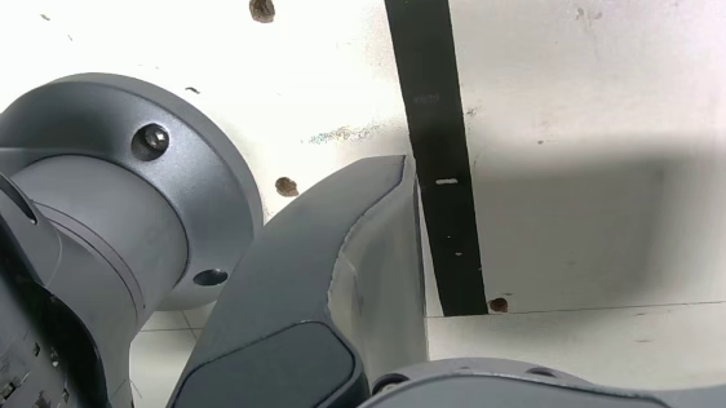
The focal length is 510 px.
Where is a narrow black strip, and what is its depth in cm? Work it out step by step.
Pixel: (435, 129)
Edges: (410, 134), (464, 127)
Size in the image = √((464 − 410)² + (134 − 127)²) = 54 px
Actual size ≈ 1.9 cm
Distance = focal length × actual size ÷ size in the image = 510 × 1.9 ÷ 54 = 17.9 cm
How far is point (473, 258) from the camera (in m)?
0.21
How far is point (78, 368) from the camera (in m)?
0.14
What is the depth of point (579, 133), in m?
0.18
